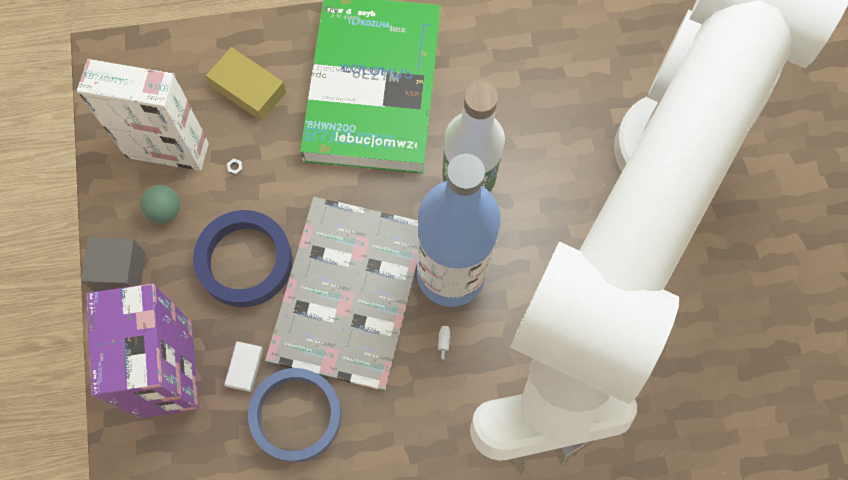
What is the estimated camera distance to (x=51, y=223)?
201.4 cm

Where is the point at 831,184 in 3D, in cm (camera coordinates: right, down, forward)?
(46.7, -6.4, 107.9)

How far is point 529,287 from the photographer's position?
103.8cm

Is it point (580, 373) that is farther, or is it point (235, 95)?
point (235, 95)

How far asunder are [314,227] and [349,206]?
0.150 feet

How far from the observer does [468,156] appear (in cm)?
75.9

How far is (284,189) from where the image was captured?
1069 millimetres

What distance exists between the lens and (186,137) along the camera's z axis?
100.0 centimetres

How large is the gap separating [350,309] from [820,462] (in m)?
0.52

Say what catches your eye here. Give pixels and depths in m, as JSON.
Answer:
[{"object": "book", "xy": [372, 85], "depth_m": 1.076}, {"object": "block", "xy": [246, 83], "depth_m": 1.080}]

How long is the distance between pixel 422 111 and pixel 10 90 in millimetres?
1405

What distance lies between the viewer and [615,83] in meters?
1.11

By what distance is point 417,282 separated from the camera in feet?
3.40

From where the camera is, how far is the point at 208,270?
1.01m

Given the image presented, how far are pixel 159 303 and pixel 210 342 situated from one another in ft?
0.47

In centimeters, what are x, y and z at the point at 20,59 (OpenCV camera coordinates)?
(-91.3, -40.8, 213.2)

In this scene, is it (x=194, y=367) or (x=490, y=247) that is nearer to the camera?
(x=490, y=247)

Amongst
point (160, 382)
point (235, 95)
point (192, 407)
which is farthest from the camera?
point (235, 95)
